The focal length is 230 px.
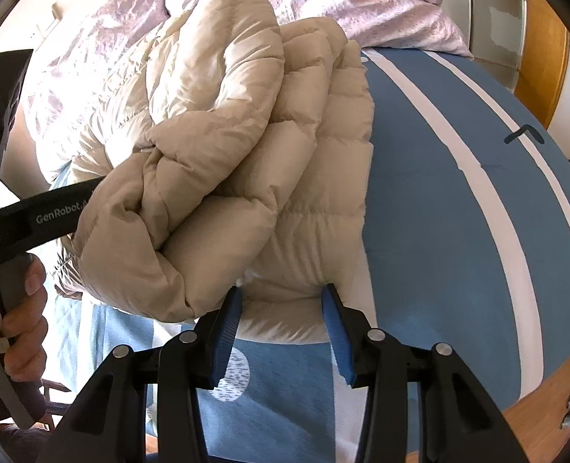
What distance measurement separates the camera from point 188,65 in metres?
0.103

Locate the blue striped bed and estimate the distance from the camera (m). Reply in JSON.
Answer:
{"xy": [453, 214], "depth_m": 0.141}

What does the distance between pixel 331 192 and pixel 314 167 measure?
0.015 meters

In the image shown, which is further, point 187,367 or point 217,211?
point 217,211

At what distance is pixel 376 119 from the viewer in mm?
205

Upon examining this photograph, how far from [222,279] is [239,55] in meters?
0.105

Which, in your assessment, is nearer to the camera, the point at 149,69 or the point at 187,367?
the point at 187,367

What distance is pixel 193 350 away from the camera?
0.069 m

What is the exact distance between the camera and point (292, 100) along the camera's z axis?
0.094 m

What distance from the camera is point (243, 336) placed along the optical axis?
122 mm

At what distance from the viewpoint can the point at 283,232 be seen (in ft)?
0.366

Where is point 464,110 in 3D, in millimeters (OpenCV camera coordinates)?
(211, -141, 188)

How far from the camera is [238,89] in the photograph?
0.088m

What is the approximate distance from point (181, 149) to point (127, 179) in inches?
1.08

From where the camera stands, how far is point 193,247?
3.58 inches

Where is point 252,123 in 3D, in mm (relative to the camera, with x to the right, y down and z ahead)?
(-13, -44, 88)

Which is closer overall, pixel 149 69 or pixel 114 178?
pixel 114 178

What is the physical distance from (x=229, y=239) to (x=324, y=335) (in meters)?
0.073
